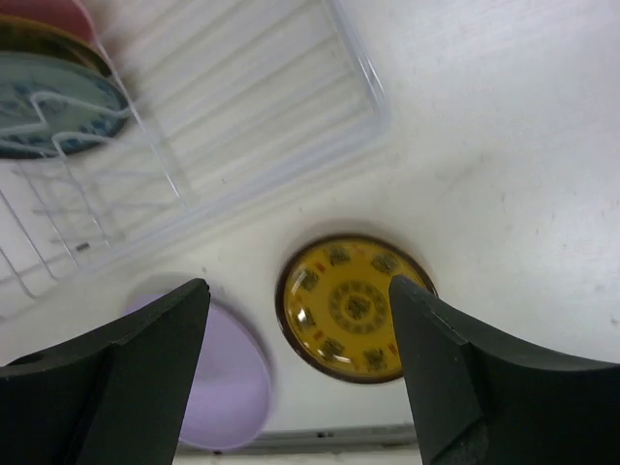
In a right-to-left scan of the image, is the teal plate near (26, 75) met after or before the midpoint?
after

Which way should the gripper drift, left or right, to steer clear of the teal plate near (26, 75)?
right

